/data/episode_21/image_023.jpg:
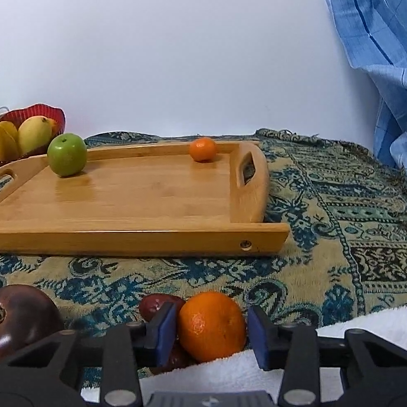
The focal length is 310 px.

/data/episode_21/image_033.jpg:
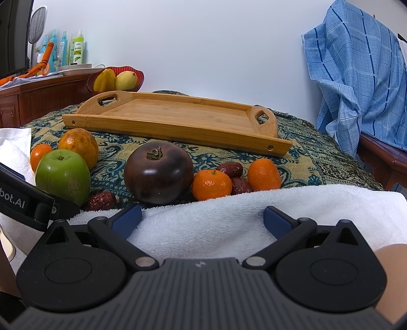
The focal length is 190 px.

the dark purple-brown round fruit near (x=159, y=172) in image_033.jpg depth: 15 cm
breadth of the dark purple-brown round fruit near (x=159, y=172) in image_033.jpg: 6 cm
